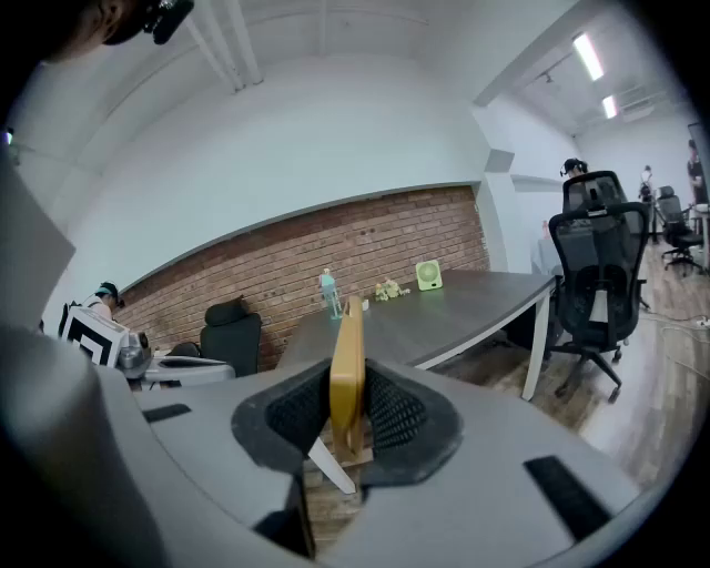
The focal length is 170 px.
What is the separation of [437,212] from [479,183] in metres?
0.532

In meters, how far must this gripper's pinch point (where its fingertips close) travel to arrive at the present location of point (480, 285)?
0.884

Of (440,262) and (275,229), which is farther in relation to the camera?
(440,262)

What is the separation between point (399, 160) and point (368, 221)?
1.657ft

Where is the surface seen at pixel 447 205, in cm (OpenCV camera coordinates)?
(80.9, -63.0, 124.1)

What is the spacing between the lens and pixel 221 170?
2.847 feet

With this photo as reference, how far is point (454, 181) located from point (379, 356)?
54.58 inches

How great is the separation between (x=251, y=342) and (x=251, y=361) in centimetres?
11.1

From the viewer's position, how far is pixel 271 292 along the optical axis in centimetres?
112.0

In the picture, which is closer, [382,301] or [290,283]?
[382,301]

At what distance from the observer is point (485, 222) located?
4.110 feet

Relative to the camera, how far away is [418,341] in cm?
46.5

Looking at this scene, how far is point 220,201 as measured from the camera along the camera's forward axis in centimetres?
89.2

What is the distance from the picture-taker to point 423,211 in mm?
1216

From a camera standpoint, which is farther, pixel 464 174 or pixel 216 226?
pixel 464 174

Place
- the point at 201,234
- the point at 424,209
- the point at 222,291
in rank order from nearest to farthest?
the point at 201,234 < the point at 222,291 < the point at 424,209

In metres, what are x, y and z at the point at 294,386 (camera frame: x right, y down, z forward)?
(-0.028, 0.052, 0.071)

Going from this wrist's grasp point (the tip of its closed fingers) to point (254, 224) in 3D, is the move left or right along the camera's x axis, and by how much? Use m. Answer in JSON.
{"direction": "left", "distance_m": 0.616}

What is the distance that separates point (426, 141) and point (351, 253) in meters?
1.095

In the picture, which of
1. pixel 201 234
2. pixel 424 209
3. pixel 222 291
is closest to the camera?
pixel 201 234

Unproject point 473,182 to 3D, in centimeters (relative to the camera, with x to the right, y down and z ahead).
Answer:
(104.8, -84.6, 114.4)

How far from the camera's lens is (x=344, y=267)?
1172 millimetres

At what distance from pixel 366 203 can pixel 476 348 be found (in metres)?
1.578

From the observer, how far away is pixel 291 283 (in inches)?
44.64

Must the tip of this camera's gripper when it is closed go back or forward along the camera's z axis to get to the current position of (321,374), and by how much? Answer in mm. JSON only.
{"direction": "back", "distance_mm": 18}

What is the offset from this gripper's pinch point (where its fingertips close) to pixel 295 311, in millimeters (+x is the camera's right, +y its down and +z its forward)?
(-397, 170, 1044)

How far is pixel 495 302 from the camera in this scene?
20.00 inches
